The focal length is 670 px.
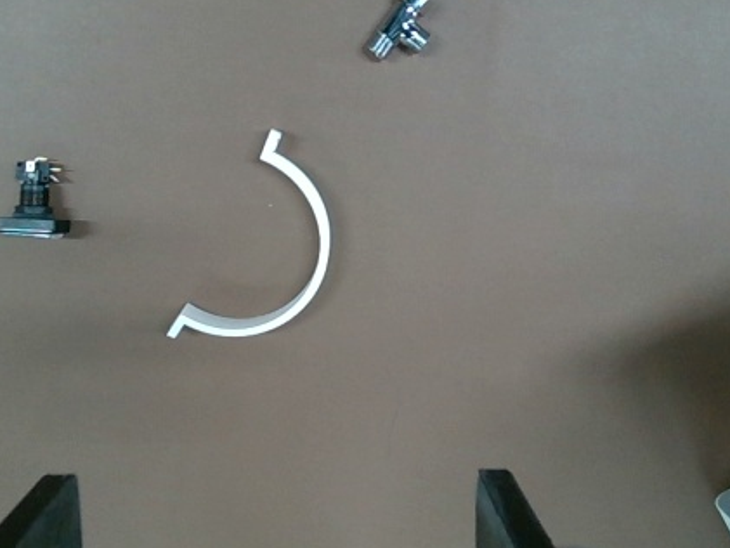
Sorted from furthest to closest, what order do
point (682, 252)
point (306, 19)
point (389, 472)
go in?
point (389, 472) > point (682, 252) > point (306, 19)

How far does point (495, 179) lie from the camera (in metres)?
0.560

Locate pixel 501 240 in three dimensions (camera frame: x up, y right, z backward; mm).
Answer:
(29, 114, -573)

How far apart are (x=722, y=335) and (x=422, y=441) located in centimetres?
27.5

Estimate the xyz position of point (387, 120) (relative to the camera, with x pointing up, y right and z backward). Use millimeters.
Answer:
(125, 18, -545)

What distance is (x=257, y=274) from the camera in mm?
571

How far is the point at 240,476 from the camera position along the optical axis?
61.5 cm

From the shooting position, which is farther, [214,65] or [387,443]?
[387,443]

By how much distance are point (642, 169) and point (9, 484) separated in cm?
62.5

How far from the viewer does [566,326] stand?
59.3 centimetres

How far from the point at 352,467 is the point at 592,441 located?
215 mm

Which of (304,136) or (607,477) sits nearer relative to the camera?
(304,136)

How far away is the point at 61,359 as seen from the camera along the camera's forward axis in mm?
583

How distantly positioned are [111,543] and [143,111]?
0.400 metres

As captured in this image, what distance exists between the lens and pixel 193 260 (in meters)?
0.566

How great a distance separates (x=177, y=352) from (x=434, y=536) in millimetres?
290

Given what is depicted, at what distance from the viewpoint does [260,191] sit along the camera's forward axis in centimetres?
55.4

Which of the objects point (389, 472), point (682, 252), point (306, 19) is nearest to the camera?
point (306, 19)

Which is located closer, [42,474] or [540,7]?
[540,7]

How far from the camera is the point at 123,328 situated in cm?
57.8

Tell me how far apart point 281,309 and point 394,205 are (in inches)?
5.14

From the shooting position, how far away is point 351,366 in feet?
1.950

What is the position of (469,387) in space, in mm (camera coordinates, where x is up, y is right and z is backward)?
(-99, 90, -603)
